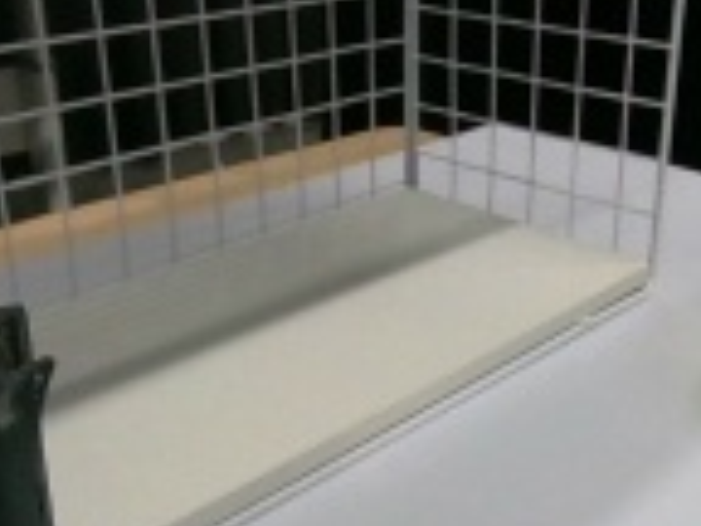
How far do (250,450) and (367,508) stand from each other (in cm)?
4.3

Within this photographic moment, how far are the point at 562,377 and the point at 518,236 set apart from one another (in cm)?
11.6

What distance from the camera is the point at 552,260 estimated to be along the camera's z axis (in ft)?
1.61

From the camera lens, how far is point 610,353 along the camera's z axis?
0.43 metres

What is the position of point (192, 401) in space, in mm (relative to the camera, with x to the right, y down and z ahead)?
(-54, 49, 376)

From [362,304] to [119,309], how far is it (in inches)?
3.93

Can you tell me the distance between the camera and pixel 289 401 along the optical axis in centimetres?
37.6

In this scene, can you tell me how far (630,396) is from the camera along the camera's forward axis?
15.76 inches

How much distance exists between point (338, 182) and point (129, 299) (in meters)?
0.18

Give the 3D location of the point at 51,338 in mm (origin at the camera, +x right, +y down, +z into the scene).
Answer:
(-114, 30, 422)

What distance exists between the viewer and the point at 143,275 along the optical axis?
0.47m

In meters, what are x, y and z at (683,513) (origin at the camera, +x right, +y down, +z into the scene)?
(0.109, 0.082, 0.332)

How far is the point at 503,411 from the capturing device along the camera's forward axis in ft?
1.29

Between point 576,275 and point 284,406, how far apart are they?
0.17 metres

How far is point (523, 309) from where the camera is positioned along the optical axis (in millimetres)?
443

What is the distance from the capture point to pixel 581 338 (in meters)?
0.45

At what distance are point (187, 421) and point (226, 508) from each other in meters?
0.05

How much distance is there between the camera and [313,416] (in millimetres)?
367
